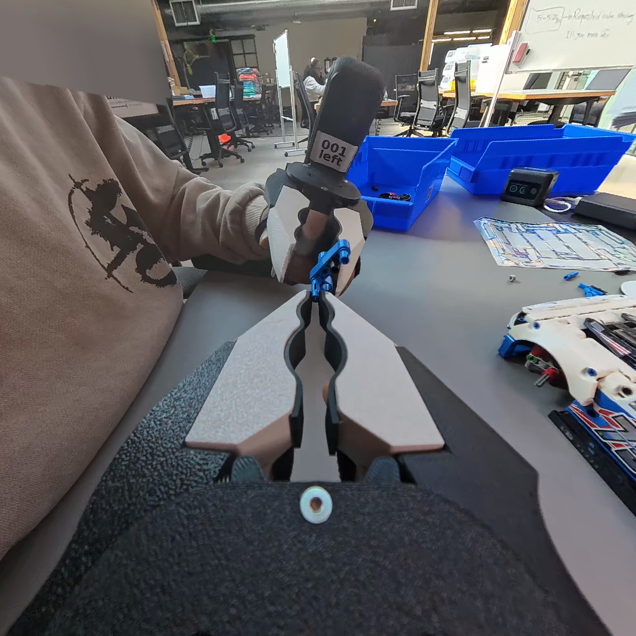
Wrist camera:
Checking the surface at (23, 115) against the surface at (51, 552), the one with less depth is the surface at (51, 552).
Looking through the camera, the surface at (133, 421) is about 8.5 inches away.
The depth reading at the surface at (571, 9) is 74.4 inches.
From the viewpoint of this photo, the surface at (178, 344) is 11.0 inches away.
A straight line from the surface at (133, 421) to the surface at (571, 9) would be 134.8 inches long.
